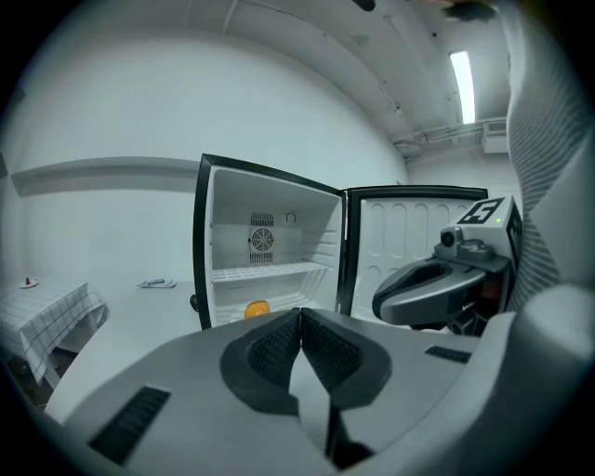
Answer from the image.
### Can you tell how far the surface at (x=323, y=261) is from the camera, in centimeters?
It's roughly 49.1 cm from the lens.

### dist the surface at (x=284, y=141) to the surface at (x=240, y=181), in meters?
Just about 0.975 m.

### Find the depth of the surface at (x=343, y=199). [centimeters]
Maybe 43.0 cm.

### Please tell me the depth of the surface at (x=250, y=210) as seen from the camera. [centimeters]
Somewhere near 48.3 cm.

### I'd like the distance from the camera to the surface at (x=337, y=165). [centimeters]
Maybe 136.1 cm.

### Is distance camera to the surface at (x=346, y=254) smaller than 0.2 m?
No

